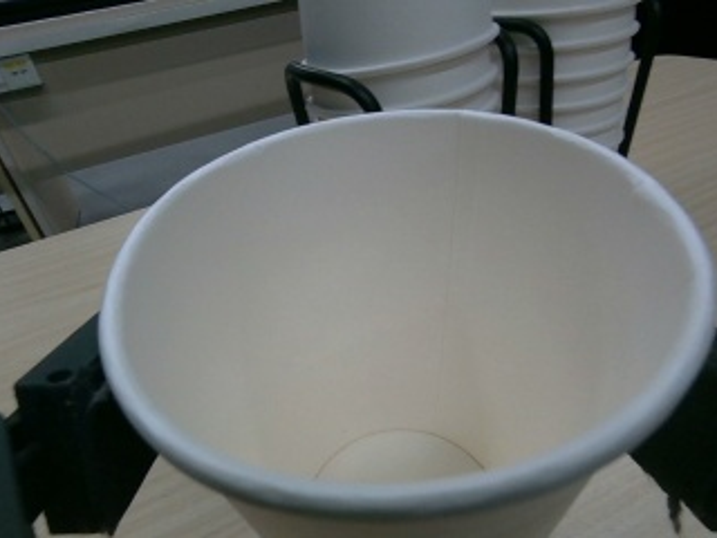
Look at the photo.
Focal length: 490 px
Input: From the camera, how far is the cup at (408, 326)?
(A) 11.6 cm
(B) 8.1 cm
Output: (A) 11.6 cm
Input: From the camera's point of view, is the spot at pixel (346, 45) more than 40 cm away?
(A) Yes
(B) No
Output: (B) No
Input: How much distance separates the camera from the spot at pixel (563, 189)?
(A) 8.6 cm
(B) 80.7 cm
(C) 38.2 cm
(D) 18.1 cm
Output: (A) 8.6 cm
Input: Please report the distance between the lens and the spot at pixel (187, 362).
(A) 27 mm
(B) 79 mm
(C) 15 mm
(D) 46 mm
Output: (B) 79 mm
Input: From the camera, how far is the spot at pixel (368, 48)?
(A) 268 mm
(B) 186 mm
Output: (B) 186 mm
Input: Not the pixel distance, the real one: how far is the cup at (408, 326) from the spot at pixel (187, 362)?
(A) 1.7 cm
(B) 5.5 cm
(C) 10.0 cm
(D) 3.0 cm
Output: (B) 5.5 cm
